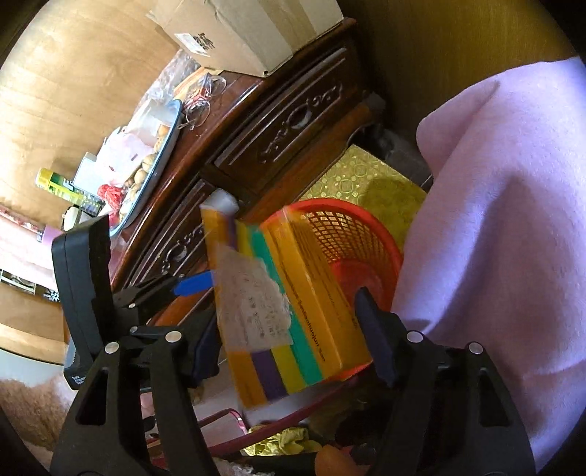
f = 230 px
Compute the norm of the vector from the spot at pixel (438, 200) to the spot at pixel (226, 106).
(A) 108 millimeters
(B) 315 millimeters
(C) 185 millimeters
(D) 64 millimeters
(B)
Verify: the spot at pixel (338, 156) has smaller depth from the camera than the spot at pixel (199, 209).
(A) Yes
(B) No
(B)
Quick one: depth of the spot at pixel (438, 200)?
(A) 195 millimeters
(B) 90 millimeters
(B)
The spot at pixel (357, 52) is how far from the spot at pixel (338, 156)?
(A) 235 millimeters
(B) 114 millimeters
(A)
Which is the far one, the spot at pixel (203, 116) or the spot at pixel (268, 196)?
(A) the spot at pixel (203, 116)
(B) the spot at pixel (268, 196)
(B)
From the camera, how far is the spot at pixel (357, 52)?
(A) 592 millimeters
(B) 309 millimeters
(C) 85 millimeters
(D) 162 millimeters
(B)
